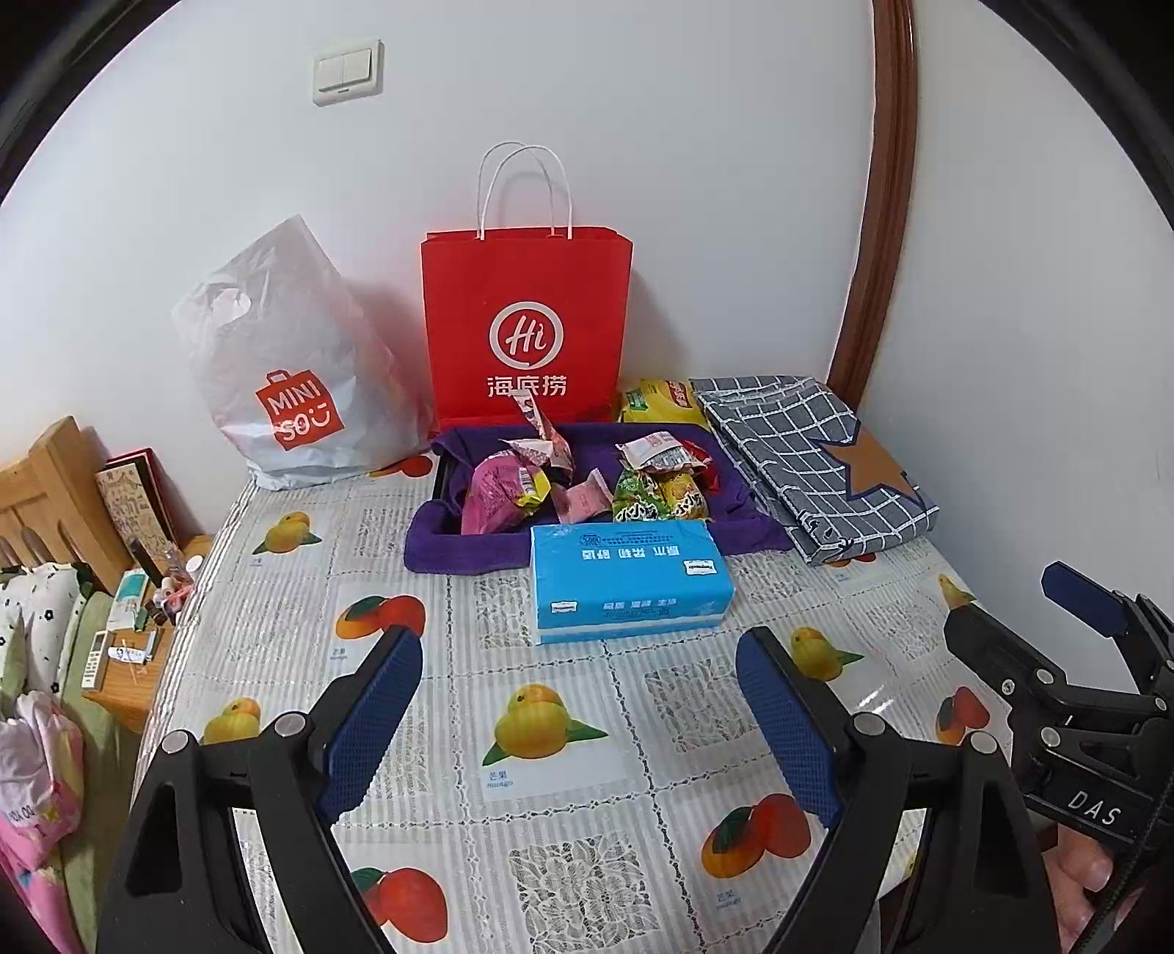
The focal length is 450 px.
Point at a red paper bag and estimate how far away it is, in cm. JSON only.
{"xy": [527, 310], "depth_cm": 46.8}
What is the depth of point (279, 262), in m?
0.307
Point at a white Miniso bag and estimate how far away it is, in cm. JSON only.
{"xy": [299, 382], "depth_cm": 41.2}
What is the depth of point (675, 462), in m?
0.453
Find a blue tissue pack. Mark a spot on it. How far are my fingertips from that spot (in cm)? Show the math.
Where the fingertips would meet: at (578, 626), depth ~ 13.1 cm
Blue tissue pack: at (605, 581), depth ~ 33.4 cm
Ahead = object depth - fingertip depth = 33.4 - 13.1 = 20.3 cm
Right of the fingertips ~ 2.0 cm
Down from the fingertips ~ 1.9 cm
Total distance = sqrt(ahead**2 + right**2 + down**2) = sqrt(20.3**2 + 2.0**2 + 1.9**2) = 20.5 cm
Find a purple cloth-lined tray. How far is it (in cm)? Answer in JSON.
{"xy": [434, 548], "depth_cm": 39.2}
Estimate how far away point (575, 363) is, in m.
0.521
